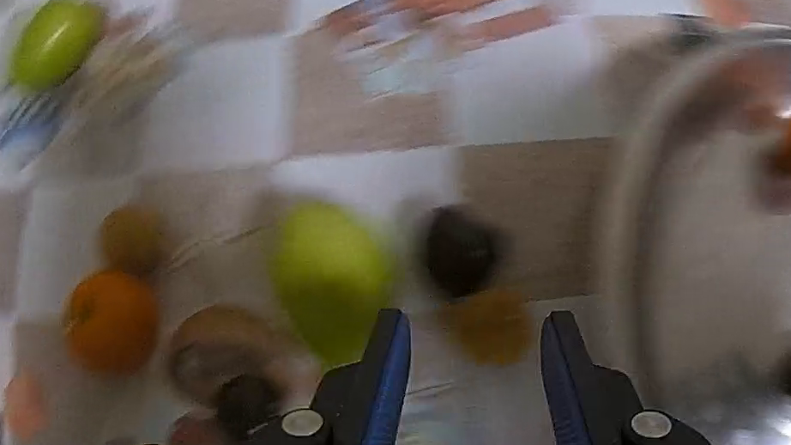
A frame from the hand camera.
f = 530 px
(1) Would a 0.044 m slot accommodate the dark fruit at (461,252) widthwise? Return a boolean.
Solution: True
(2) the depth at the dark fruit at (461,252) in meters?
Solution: 0.163 m
